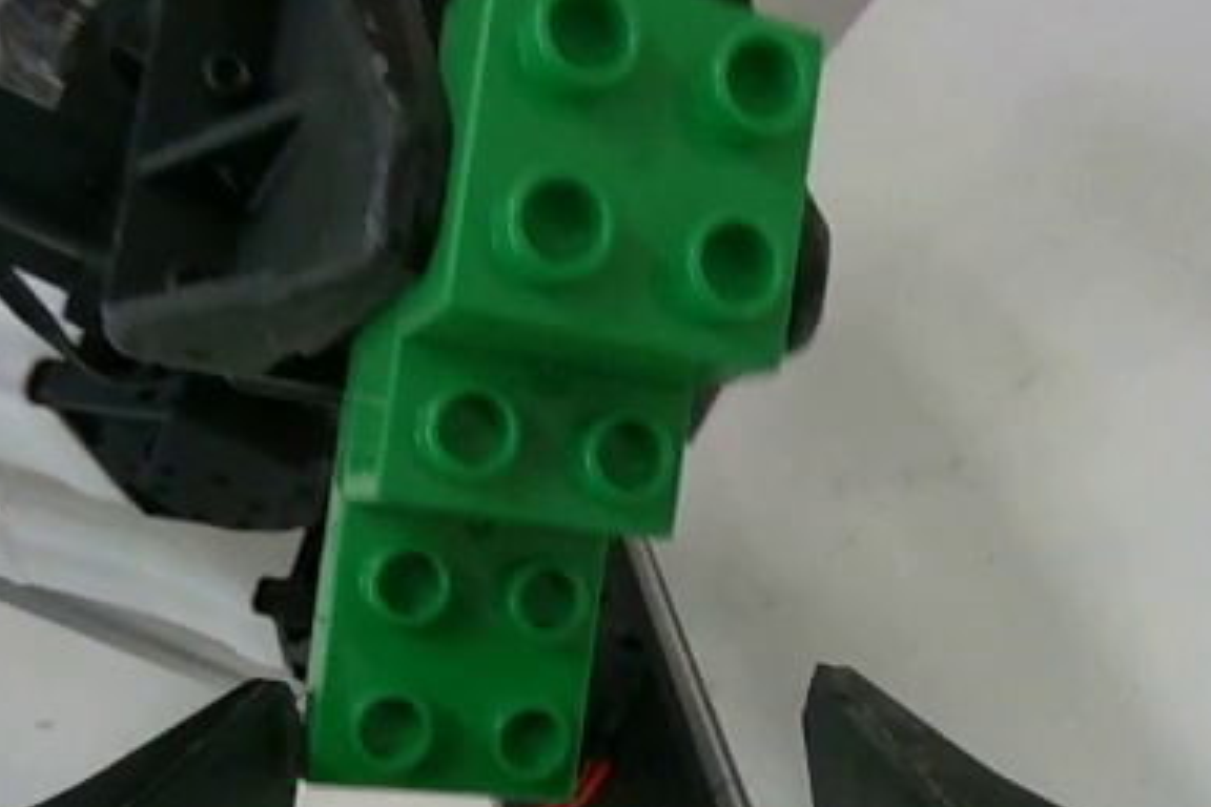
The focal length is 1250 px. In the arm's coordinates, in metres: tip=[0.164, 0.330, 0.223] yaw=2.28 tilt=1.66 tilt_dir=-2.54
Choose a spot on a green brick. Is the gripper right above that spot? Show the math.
Green brick: at (452, 644)
Spot straight below the gripper: (552, 696)
Error right in the picture: about 0.005 m, after correcting for the viewing angle (in raw pixels, the point is left of the landing spot)
Error up in the picture: about -0.006 m, after correcting for the viewing angle (in raw pixels, the point is above the landing spot)
Picture right, in the arm's axes = (cos(yaw), sin(yaw)) = (cos(2.28), sin(2.28)) = (-0.651, 0.759)
Picture up, in the arm's axes = (-sin(yaw), cos(yaw)) = (-0.759, -0.651)
Move = error right * picture right + error up * picture up = 0.005 * (-0.651, 0.759) + (-0.006) * (-0.759, -0.651) = (0.001, 0.008) m
Goal = tip + move = (0.164, 0.330) + (0.001, 0.008) = (0.165, 0.338) m
Distance to move = sqrt(0.001^2 + 0.008^2) = 0.008 m
Lined up (within 0.02 m)? 0.008 < 0.02, so yes
